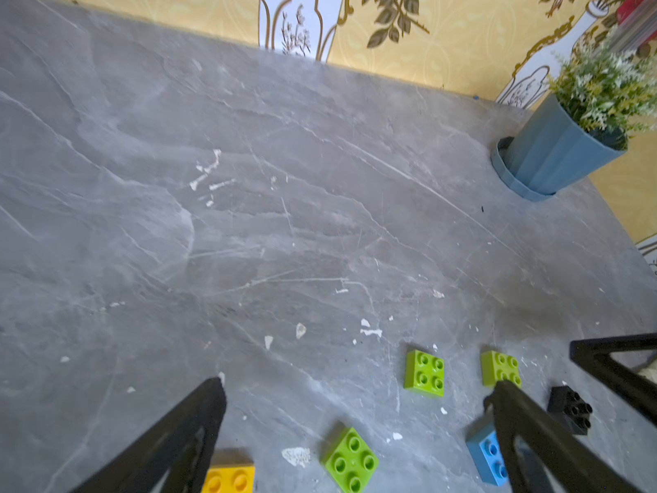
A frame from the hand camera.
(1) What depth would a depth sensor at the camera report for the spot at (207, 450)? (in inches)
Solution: 3.6 inches
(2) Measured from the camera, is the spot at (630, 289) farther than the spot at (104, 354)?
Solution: yep
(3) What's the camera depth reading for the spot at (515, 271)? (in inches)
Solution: 14.5 inches
